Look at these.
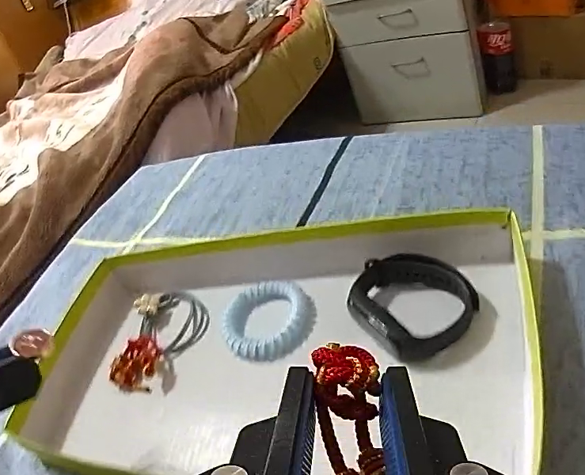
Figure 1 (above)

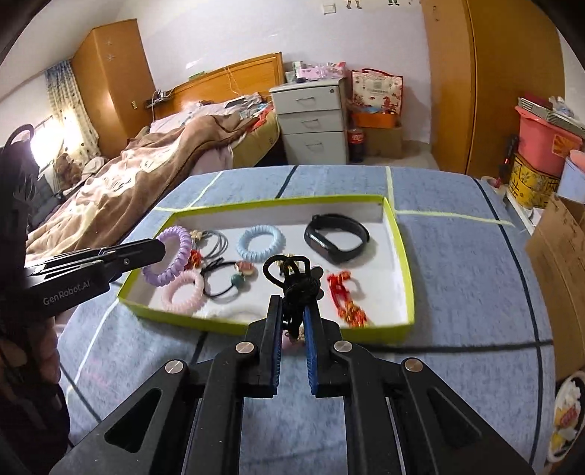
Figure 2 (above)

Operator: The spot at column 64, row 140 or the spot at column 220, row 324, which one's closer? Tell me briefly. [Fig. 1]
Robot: the spot at column 220, row 324
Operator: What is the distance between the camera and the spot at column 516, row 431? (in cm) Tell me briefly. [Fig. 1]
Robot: Roughly 17.4 cm.
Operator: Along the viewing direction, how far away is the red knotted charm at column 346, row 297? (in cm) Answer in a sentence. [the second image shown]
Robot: It's about 18.3 cm away.
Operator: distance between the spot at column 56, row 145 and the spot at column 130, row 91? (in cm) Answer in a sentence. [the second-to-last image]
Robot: The distance is about 30.9 cm.
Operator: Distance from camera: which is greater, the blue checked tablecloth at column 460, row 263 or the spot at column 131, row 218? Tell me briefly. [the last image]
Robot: The spot at column 131, row 218.
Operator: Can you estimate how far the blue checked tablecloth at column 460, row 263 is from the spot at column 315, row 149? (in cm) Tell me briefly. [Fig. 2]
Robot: 128.2 cm or so.
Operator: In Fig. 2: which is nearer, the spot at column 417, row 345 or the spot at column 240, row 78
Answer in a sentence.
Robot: That would be the spot at column 417, row 345.
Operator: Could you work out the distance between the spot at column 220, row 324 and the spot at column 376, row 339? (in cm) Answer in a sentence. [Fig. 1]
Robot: I'd say 10.1 cm.
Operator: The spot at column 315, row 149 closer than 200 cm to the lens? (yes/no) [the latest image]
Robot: Yes.
